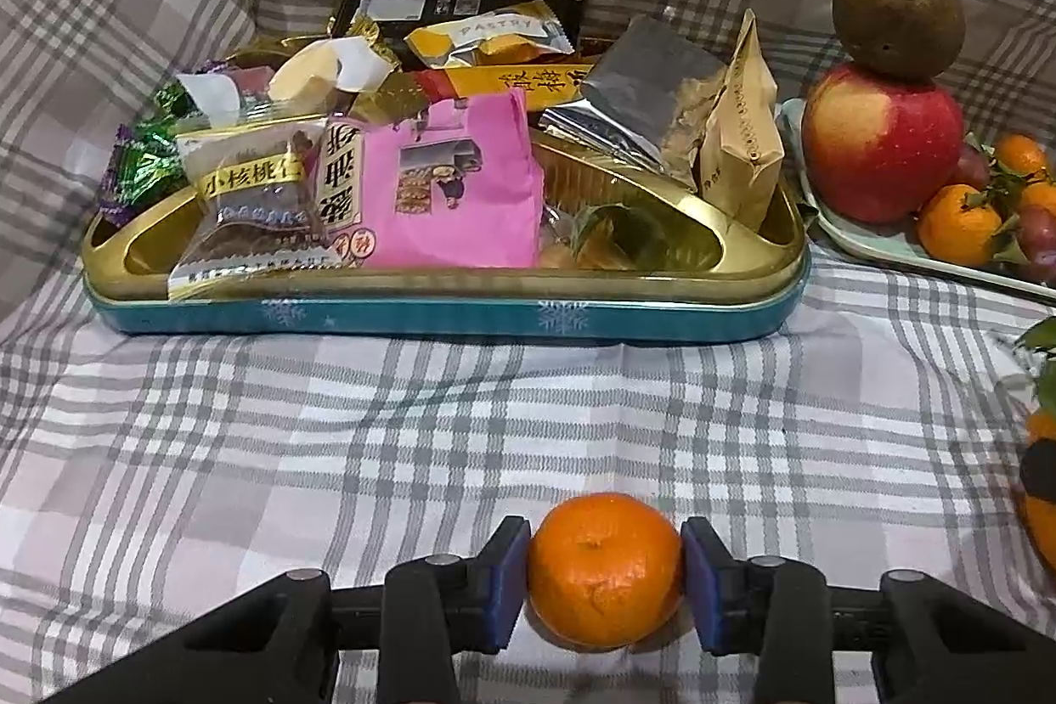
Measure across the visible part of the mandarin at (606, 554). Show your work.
Real span ≈ 3.7 cm
Edges: (606, 492), (606, 650)
Span in pixels = 650 − 492 = 158 px
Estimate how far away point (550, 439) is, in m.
0.194
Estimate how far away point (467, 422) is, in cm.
19.6
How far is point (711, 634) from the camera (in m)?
0.101
